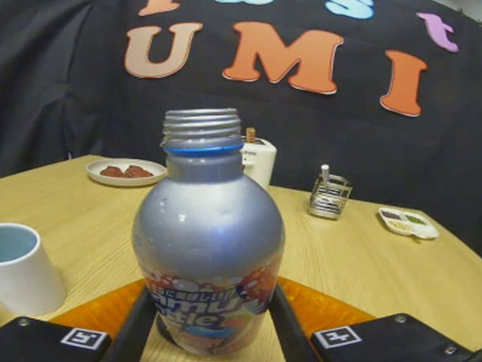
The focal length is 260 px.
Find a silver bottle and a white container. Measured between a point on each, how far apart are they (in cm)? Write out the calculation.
Silver bottle: pixel (207, 227), depth ≈ 9.1 cm
White container: pixel (260, 159), depth ≈ 53.8 cm
Difference across the image ≈ 13.5 cm
Depth difference = 53.8 − 9.1 = 44.7 cm
Total distance = √(difference across the image² + depth difference²) = √(13.5² + 44.7²) = 46.7 cm
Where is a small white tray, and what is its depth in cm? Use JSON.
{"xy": [408, 221], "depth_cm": 48.7}
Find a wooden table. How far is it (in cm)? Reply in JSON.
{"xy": [392, 268], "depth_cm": 32.3}
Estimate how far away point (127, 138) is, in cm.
94.5
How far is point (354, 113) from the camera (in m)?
0.668
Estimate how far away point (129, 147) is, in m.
0.953
